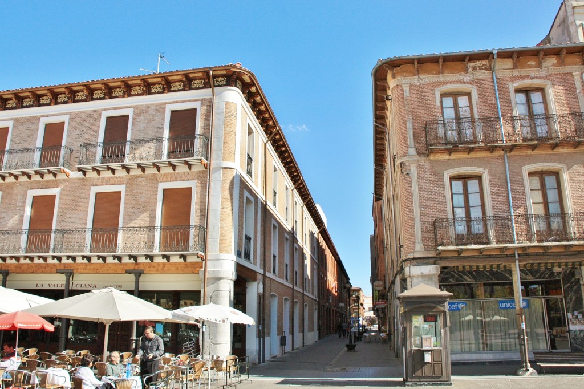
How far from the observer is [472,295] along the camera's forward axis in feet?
53.6

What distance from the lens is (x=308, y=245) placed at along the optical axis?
118 ft

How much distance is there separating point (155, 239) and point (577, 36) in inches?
720

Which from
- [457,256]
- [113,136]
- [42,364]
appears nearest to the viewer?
[42,364]

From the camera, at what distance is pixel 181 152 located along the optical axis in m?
17.5

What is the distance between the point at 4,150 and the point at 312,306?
23.8m

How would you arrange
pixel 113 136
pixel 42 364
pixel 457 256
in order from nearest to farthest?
pixel 42 364
pixel 457 256
pixel 113 136

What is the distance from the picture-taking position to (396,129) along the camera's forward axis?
17547mm

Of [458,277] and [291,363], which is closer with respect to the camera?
[458,277]

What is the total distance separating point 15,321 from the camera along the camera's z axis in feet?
36.1

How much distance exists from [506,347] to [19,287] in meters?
18.5

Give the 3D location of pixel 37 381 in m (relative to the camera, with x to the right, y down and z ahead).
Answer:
(-5.26, 3.88, 9.53)

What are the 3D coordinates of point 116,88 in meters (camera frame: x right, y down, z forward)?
(-7.14, -4.33, 18.73)

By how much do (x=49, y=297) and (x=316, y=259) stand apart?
2495cm

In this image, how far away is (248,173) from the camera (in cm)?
1948

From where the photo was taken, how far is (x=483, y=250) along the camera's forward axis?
1526 cm

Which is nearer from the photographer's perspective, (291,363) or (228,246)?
(228,246)

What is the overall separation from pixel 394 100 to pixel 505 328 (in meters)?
9.11

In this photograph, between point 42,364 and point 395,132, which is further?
point 395,132

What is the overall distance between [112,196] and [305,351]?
14.4 metres

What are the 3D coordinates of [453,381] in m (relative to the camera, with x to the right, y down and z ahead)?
(4.55, 5.27, 12.96)

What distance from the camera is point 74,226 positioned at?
17719 mm

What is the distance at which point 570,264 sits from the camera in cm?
1584
